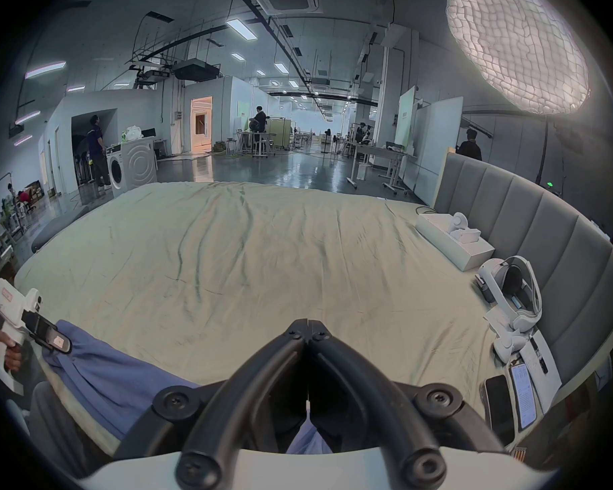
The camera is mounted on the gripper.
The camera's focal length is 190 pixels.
### How far is the spot at pixel (372, 221) from me, looking through this camera? A rough figure will do. Reply in plain English.
It's 70 centimetres away.

### Depth-wise, the spot at pixel (252, 281) or the spot at pixel (423, 154): which comes first? Reply in plain English.
The closer one is the spot at pixel (252, 281).

### The spot at pixel (338, 226) closer than the spot at pixel (418, 345)? Answer yes or no.
No.

### I'd like the distance from the camera to the spot at pixel (216, 334). A rough figure will do. Reply in plain English.
Approximately 27 centimetres.

### I'd like the distance from the camera to the spot at pixel (251, 108). A rough figure will do. Reply in plain English.
577 centimetres, roughly.

### Roughly how far is the spot at pixel (251, 108) from the spot at pixel (418, 345) in the actual scene? A rough figure will do. Reply in plain English.
Around 797 centimetres.

